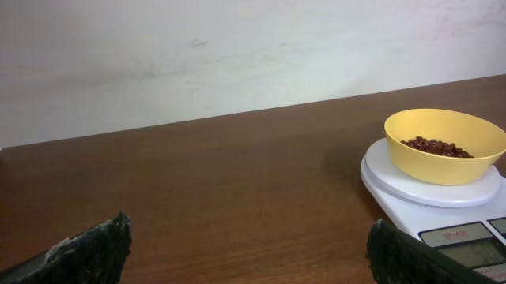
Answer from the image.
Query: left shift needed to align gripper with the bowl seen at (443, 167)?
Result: nope
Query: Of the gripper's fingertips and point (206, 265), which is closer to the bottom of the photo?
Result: point (206, 265)
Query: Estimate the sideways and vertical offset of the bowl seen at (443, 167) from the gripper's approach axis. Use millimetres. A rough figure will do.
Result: right 197 mm; down 67 mm
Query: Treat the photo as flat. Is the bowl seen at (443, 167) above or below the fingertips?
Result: above
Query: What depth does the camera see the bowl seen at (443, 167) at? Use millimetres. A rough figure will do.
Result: 263 mm
